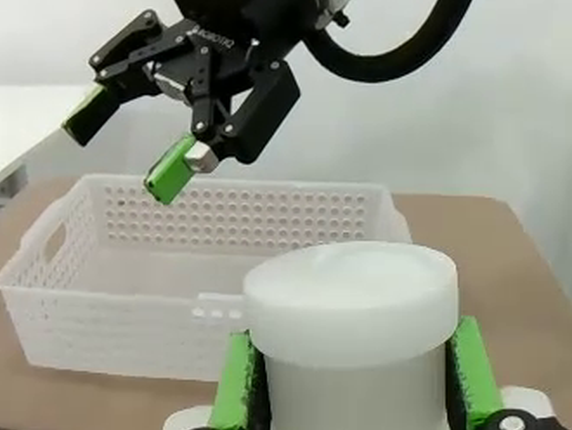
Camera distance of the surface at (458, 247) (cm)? about 63.0 cm
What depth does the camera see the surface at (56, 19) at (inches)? about 52.6 in
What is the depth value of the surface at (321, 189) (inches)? about 22.6 in
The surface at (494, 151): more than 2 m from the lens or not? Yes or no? no
